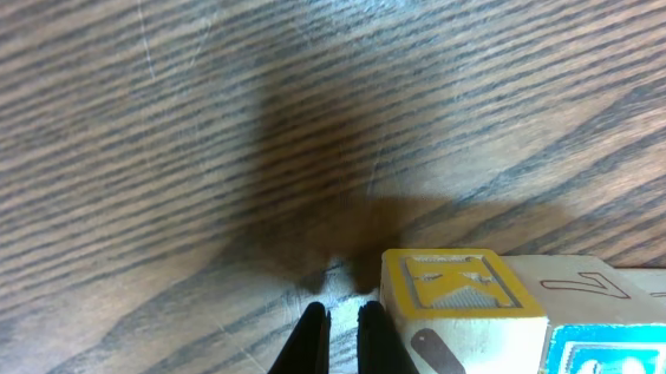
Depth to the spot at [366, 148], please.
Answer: 4 in.
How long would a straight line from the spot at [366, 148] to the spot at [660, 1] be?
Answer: 3 in.
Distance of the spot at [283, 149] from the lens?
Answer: 4 in.
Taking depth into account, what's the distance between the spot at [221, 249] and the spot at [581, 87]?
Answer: 4 in.
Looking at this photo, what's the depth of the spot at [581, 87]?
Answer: 4 in.
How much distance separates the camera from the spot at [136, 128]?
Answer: 4 in.
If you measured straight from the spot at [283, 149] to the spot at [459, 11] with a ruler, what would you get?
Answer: 2 in.
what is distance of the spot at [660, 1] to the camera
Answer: 3 in.
